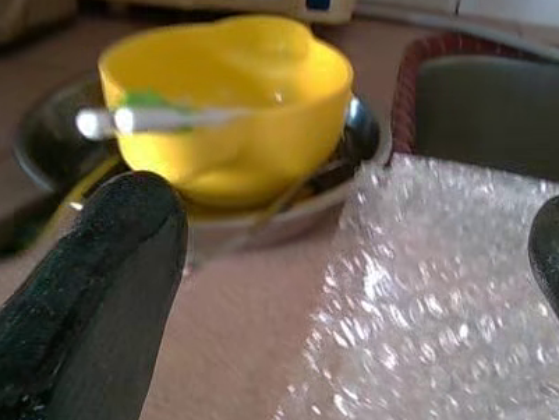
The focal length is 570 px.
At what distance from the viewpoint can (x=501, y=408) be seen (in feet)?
0.467

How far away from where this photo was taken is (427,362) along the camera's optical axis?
153mm

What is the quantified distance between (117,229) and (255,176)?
0.141 m

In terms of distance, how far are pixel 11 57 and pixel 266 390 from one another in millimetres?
319

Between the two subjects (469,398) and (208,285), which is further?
(208,285)

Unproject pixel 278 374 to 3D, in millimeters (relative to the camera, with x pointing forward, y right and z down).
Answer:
(178, 0, 51)

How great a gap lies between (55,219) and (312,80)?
143 millimetres

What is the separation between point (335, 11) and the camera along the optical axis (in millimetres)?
418

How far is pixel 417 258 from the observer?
175mm

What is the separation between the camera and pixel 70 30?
433mm

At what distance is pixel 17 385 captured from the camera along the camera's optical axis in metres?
0.059

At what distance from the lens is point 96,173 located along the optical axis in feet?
0.725

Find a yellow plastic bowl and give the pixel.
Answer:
(226,99)

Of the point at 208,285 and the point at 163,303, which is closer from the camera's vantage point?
the point at 163,303

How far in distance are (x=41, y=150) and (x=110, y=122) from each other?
0.358ft

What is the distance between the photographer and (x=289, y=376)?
177 millimetres

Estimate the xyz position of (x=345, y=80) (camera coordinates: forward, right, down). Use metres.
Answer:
(0.241, 0.029, -0.056)

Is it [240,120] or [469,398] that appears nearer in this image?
[469,398]
